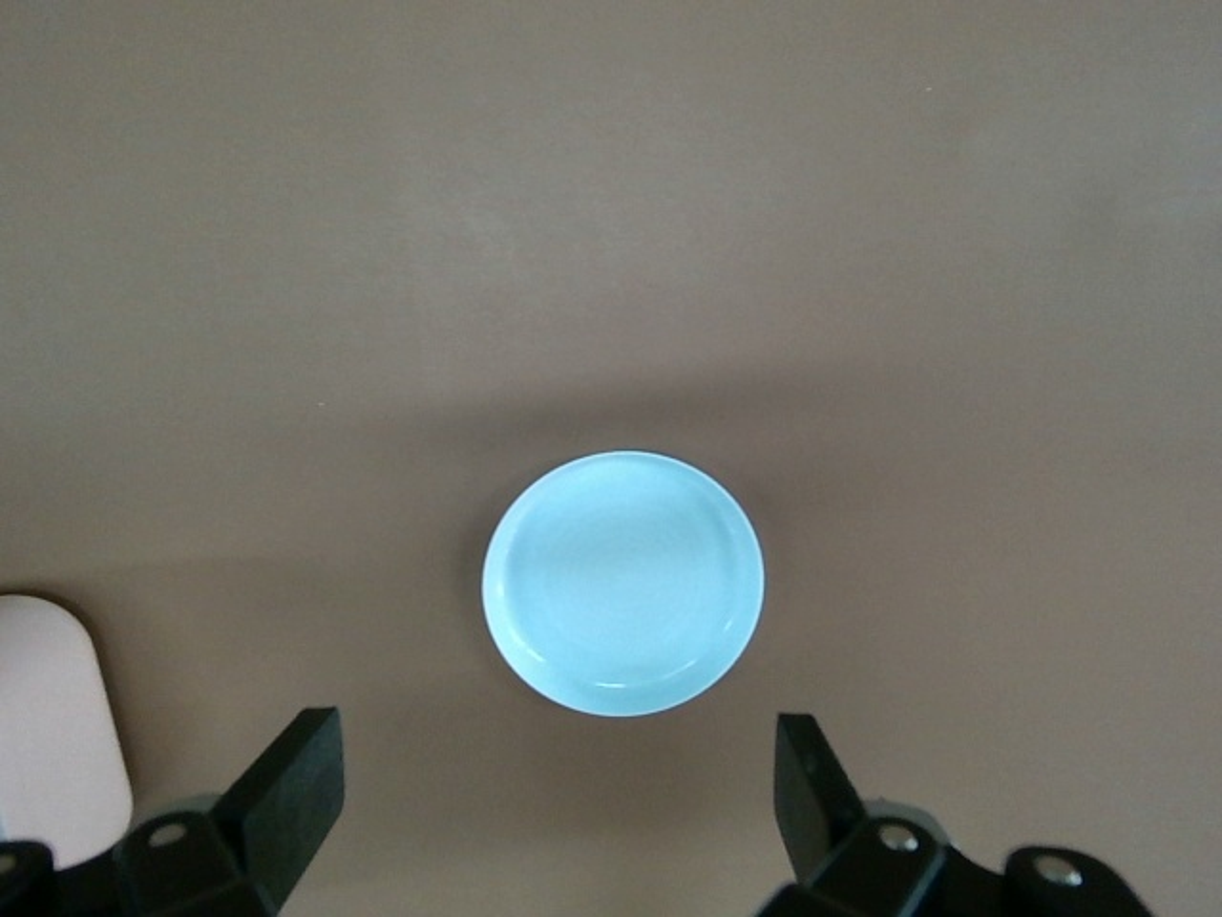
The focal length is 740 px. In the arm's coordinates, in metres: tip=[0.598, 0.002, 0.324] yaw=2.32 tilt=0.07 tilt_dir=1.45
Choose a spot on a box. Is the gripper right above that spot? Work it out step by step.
Box: pixel (48, 726)
Where the gripper would land: (571, 471)
Error right in the image ≈ -0.302 m
Error up in the image ≈ -0.131 m
Image right, in the arm's axes = (cos(yaw), sin(yaw)) = (cos(2.32), sin(2.32)) = (-0.681, 0.732)
Image up, in the arm's axes = (-sin(yaw), cos(yaw)) = (-0.732, -0.681)
Move = error right × image right + error up × image up = -0.302 × (-0.681, 0.732) + (-0.131) × (-0.732, -0.681) = (0.302, -0.132) m
Target = tip + move = (0.598, 0.002) + (0.302, -0.132) = (0.900, -0.130) m
Length of the move = √(0.302² + (-0.132)²) = 0.330 m
Lined up (within 0.02 m)? 0.330 ≥ 0.02, so no
